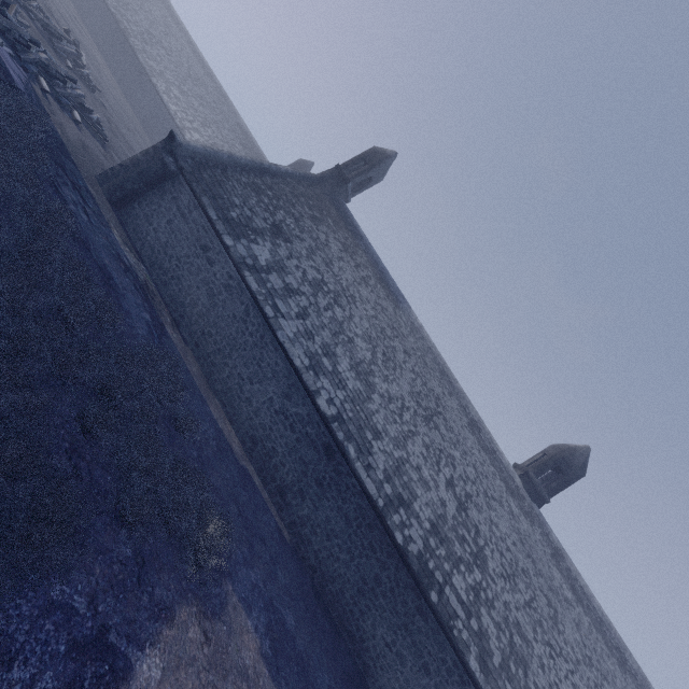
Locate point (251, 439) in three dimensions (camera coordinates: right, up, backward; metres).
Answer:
(-3.09, -3.17, -11.45)

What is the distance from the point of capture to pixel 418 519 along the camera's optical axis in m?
11.8

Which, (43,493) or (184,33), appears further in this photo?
(184,33)

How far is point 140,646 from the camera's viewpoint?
443cm

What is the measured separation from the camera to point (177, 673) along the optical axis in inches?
185

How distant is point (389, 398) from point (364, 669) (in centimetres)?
845

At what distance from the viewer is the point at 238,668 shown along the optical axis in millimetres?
5816

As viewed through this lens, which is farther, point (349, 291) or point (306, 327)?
point (349, 291)

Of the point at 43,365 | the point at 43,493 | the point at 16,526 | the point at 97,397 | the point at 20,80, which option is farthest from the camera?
the point at 20,80

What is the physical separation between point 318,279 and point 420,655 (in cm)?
1333

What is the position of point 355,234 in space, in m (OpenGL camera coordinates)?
(0.61, 5.96, -18.61)

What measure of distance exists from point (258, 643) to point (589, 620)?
17.1 metres

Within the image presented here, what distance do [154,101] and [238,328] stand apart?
105 feet

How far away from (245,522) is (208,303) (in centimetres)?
723

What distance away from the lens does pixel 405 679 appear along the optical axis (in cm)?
1040

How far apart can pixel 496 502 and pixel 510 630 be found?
15.0ft

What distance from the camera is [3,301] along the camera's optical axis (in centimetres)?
501

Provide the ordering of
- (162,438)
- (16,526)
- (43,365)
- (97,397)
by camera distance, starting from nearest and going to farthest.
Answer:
(16,526) → (43,365) → (97,397) → (162,438)

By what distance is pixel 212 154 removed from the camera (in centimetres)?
1381

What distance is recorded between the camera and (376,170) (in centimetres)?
1916

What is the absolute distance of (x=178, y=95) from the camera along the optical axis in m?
33.0

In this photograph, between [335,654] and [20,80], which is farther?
[20,80]

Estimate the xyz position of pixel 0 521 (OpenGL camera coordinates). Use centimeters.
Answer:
(-348, -179, -349)
